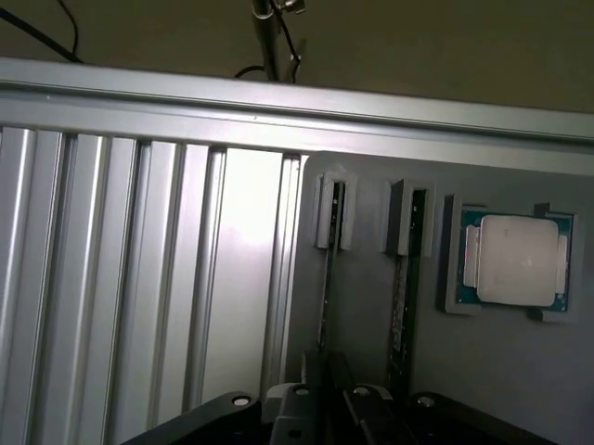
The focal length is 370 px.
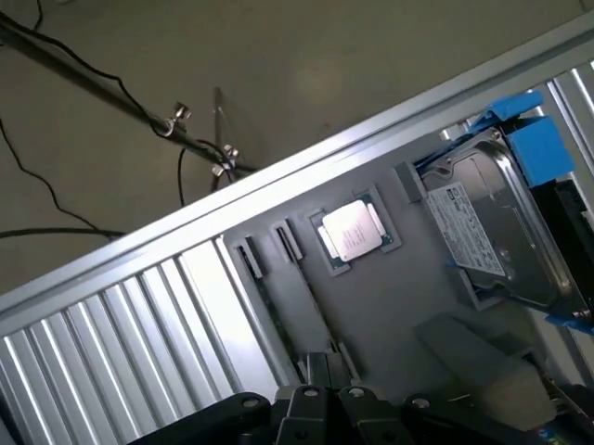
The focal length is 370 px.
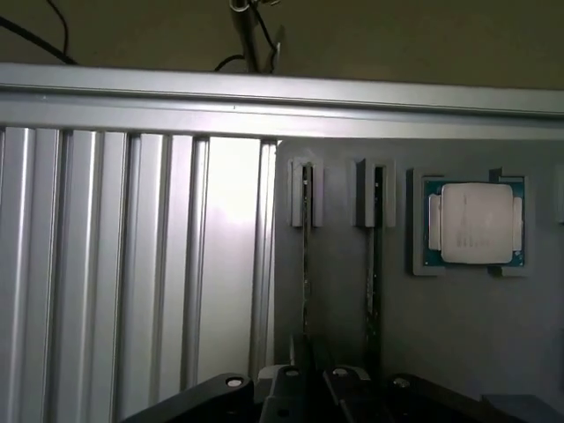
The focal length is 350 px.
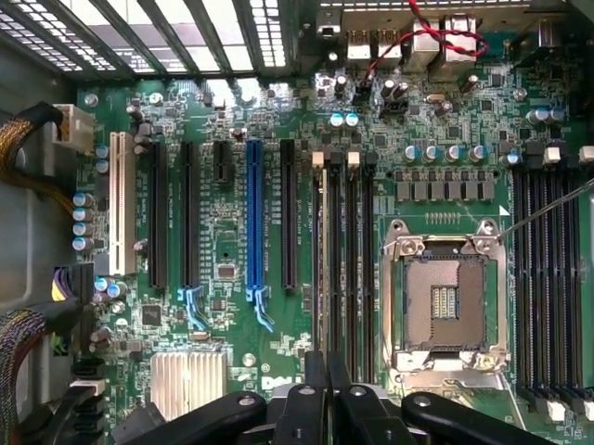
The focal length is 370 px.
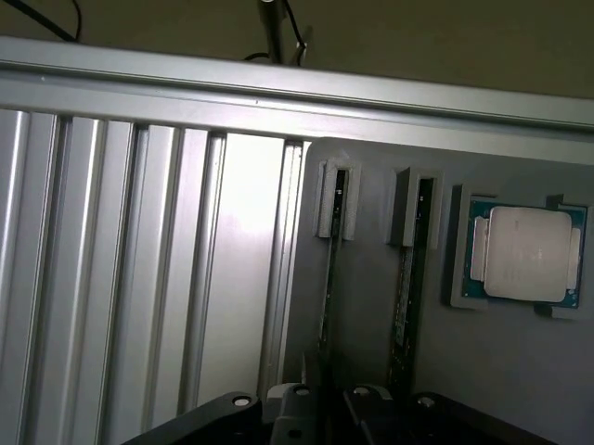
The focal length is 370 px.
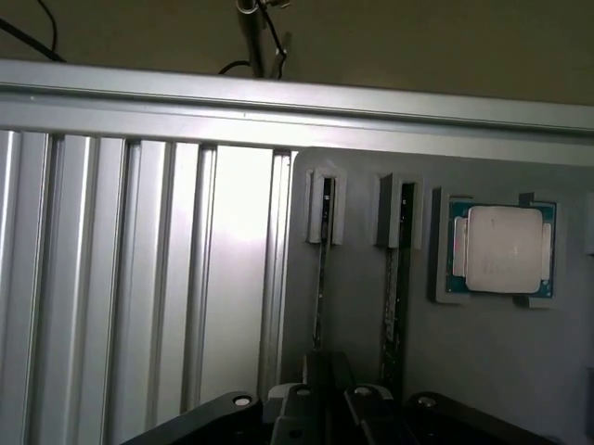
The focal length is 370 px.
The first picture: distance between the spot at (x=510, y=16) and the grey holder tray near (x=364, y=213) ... 126 centimeters
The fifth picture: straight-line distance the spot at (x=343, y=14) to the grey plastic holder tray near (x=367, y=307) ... 110 centimeters
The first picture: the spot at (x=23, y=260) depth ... 19 centimeters
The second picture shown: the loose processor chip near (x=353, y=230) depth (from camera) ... 30 centimeters
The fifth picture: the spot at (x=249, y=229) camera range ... 19 centimeters
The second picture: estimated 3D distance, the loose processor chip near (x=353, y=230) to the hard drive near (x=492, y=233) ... 12 centimeters
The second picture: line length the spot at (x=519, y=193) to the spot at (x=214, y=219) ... 25 centimeters
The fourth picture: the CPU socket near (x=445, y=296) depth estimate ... 23 centimeters
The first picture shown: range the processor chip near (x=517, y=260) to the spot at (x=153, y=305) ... 18 centimeters
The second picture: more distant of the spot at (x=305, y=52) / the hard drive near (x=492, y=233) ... the spot at (x=305, y=52)
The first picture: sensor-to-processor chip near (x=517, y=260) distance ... 17 centimeters
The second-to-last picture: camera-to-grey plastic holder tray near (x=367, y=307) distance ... 18 centimeters
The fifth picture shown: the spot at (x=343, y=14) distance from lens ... 105 centimeters
